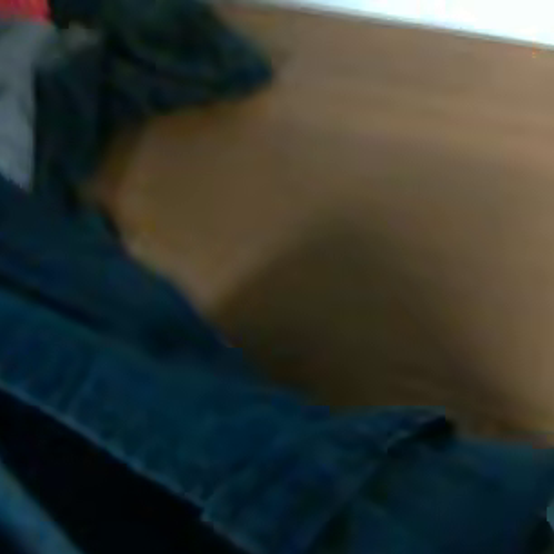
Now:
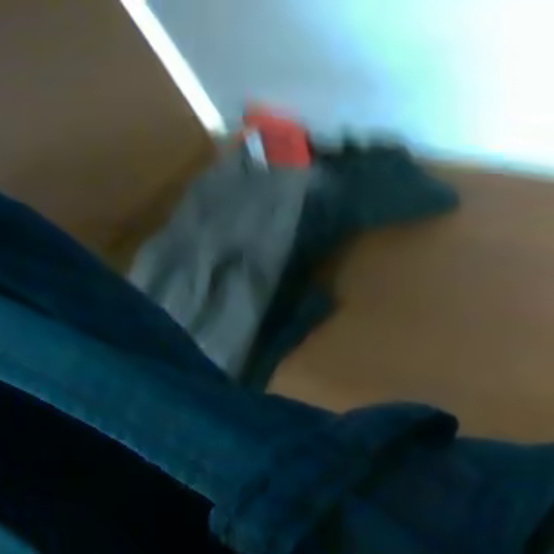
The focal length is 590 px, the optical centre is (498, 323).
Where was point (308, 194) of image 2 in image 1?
[40, 72]
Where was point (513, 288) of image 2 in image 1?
[350, 202]
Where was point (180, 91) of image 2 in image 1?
out of view
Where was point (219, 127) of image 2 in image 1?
out of view
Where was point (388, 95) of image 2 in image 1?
out of view
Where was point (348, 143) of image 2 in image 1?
out of view
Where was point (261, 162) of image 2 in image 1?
out of view
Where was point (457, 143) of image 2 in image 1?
out of view
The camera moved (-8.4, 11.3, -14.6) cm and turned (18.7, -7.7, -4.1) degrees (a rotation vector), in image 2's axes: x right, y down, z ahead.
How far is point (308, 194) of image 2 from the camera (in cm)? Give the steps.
In image 1: (40, 72)
Lens distortion: too large to triangulate
Depth by eye ≈ 82.7 cm
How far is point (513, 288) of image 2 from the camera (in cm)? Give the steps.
In image 1: (350, 202)
Lens distortion: small
With the camera's turn undone = (350, 202) rotated by (-18.7, 7.7, 4.1) degrees = (436, 390)
Parallax in y = 390 − 288 = 102 px
Pixels from centre = 390 − 323 = 67 px
Depth = (focal length × move down − pixels from centre × move ahead) / parallax = (590 × 11.3 − 67 × (-14.6)) / 102 = (6667 − (-978.2)) / 102 = 7645.2 / 102 = 75.0 cm
